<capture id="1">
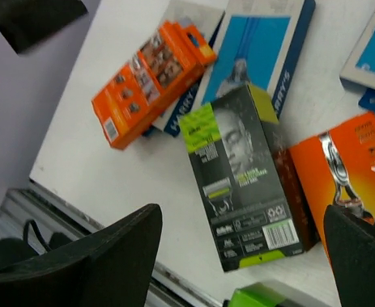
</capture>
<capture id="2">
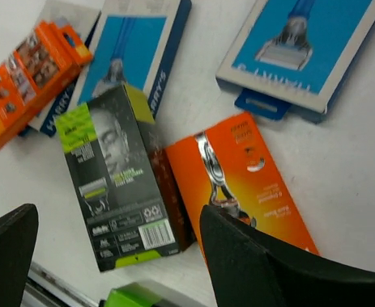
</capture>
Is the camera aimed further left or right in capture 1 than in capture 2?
left
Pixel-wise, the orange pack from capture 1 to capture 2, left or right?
left
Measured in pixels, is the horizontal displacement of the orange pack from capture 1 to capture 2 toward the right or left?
left
